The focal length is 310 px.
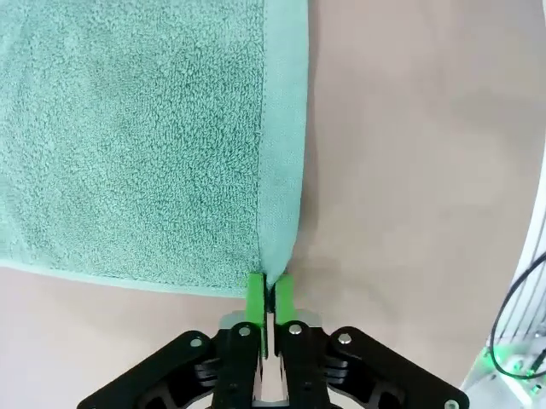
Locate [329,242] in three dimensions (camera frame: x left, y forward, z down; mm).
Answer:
(-28, 150, 16)

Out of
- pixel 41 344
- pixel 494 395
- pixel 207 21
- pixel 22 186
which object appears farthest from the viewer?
pixel 494 395

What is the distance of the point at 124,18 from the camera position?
4.48 inches

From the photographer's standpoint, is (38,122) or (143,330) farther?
(143,330)

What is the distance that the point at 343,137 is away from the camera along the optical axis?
0.446ft

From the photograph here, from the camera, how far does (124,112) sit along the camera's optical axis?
0.129m

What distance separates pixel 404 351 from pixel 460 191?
104mm

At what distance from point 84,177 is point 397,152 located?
6.20 inches

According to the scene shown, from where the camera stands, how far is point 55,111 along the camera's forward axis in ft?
0.421

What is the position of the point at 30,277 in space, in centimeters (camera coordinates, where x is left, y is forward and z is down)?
(17.4, 17.1, 4.9)

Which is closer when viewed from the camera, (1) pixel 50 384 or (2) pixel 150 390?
(2) pixel 150 390

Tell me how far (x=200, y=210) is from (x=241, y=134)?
0.041 meters

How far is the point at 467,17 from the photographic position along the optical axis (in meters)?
0.113

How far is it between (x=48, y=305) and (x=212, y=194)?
16.0 cm

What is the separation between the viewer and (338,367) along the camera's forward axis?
93mm

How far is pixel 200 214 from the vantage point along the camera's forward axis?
0.475ft

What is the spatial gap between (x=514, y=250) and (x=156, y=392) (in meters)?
0.197

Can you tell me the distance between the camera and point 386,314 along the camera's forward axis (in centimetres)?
16.1

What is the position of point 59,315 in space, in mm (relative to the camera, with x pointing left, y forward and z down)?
(154, 178, 77)

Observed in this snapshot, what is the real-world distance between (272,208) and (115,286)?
0.350ft

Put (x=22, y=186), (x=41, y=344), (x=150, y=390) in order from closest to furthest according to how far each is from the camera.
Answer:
(x=150, y=390) → (x=22, y=186) → (x=41, y=344)

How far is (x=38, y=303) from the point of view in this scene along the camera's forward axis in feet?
0.581

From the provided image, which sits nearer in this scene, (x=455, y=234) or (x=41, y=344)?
(x=455, y=234)
